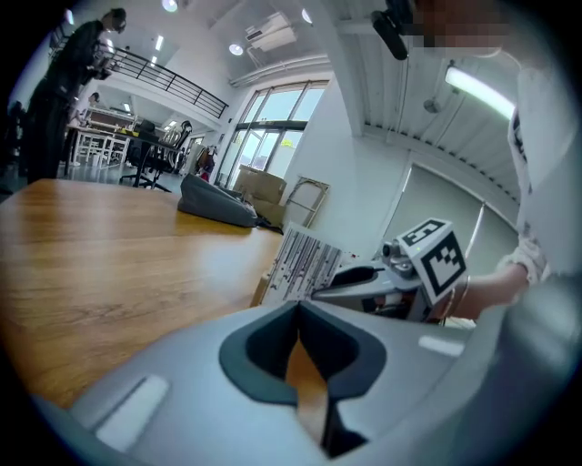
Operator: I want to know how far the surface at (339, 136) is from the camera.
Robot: Roughly 229.7 cm.
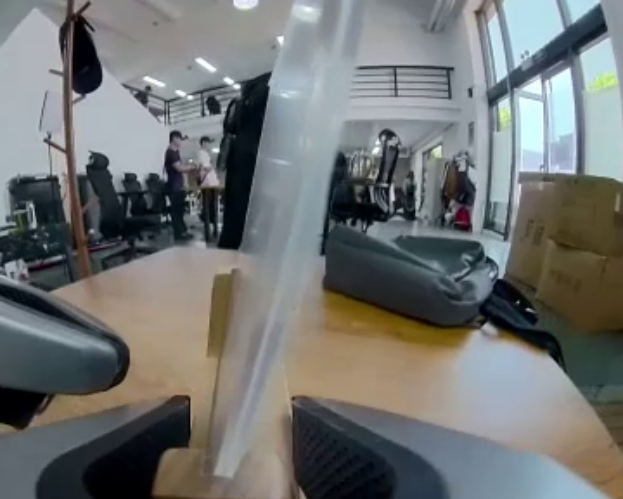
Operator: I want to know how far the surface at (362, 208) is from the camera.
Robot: Roughly 247.9 cm.
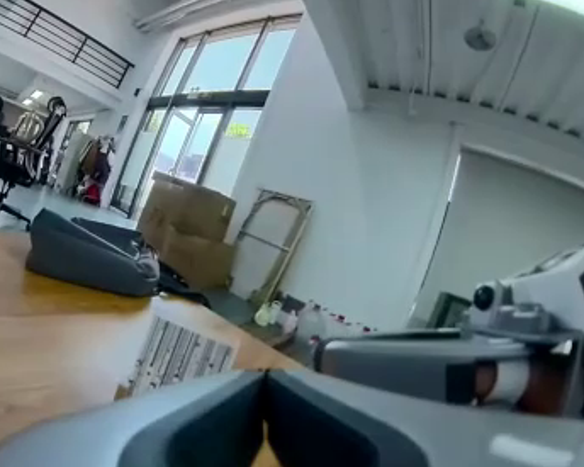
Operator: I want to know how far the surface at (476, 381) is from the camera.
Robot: Roughly 9.3 cm.
